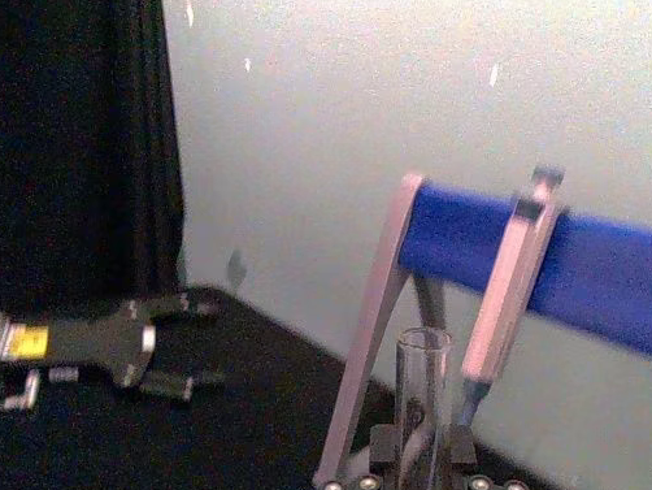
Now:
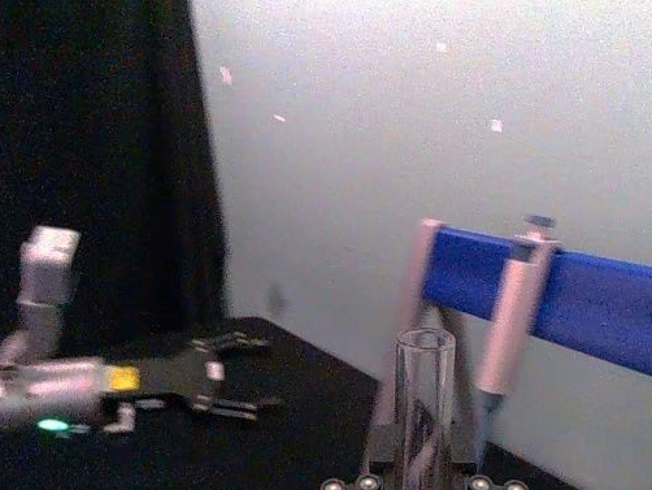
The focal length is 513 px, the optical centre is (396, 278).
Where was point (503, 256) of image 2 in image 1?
[499, 218]
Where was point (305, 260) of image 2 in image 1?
[269, 225]
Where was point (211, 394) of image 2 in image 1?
[138, 366]
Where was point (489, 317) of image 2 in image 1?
[478, 289]
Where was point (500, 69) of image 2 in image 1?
[503, 8]
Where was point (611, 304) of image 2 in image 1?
[628, 279]
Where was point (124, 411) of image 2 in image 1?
[32, 383]
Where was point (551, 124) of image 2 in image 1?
[558, 74]
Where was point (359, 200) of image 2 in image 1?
[331, 159]
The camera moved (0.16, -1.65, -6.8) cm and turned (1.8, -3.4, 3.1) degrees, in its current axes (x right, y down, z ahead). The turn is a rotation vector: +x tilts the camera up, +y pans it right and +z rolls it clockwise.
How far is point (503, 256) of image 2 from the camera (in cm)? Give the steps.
In image 1: (499, 218)
Lens distortion: small
With the camera's turn undone = (499, 218) rotated by (-1.8, 3.4, -3.1) degrees = (528, 227)
Shift in y = 227 − 256 = -29 px
Pixels from centre = 227 − 278 = -51 px
Depth = (focal length × move down − pixels from centre × move ahead) / shift = (513 × (-1.65) − (-51) × (-6.8)) / (-29) = (-846.45 − 346.8) / (-29) = -1193.25 / (-29) = 41.1 cm
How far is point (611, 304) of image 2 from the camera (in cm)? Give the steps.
In image 1: (628, 279)
Lens distortion: small
With the camera's turn undone = (628, 279) rotated by (-1.8, 3.4, -3.1) degrees = (666, 282)
Shift in x = 666 − 611 = 55 px
Pixels from centre = 666 − 396 = 270 px
Depth = (focal length × move right − pixels from centre × move ahead) / shift = (513 × 0.16 − 270 × (-6.8)) / 55 = (82.08 − (-1836)) / 55 = 1918.08 / 55 = 34.9 cm
